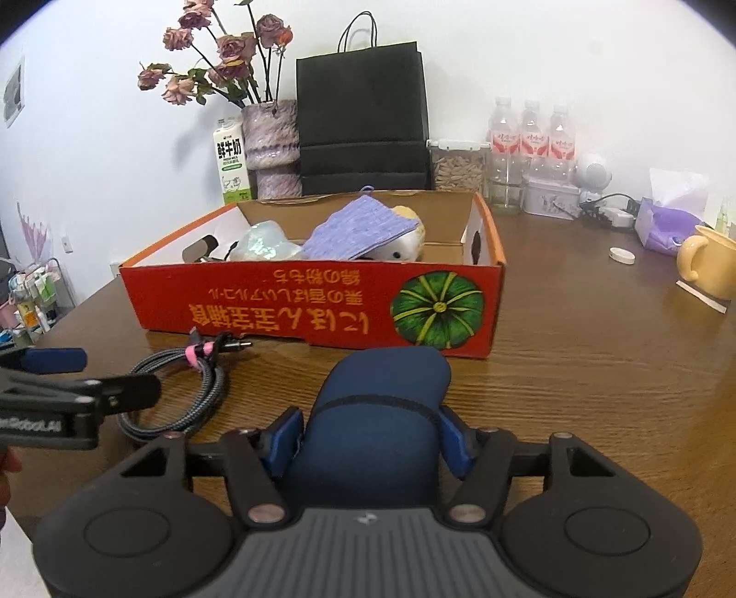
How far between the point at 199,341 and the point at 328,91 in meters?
0.56

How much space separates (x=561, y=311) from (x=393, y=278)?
0.580 feet

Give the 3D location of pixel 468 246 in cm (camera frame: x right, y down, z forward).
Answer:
(10.7, -9.4, 35.3)

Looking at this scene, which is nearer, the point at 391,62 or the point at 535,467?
the point at 535,467

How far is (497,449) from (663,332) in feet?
0.96

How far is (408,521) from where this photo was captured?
0.177 feet

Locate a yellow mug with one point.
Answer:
(713, 267)

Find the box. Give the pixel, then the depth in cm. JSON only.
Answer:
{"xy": [313, 299], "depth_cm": 22.9}

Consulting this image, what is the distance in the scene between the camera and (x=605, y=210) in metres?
0.53

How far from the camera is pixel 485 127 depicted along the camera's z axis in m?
0.60

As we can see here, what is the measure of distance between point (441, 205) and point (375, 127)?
11.88 inches

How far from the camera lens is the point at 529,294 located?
1.007 ft

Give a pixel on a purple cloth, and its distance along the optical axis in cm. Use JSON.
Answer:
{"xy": [364, 228], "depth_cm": 27.5}

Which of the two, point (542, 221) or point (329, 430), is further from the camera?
point (542, 221)

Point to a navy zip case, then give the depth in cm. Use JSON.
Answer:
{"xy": [382, 414], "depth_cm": 11.9}

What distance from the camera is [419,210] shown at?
0.40 meters

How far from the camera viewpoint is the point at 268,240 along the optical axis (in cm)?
29.2

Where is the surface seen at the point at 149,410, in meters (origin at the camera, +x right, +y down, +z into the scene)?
(-0.160, 0.057, 0.207)

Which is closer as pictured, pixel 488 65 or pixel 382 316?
pixel 382 316

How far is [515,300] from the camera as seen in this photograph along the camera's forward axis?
0.30m

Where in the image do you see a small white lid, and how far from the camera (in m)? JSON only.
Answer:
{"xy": [622, 255], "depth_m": 0.369}

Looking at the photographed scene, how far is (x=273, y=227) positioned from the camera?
0.30 m
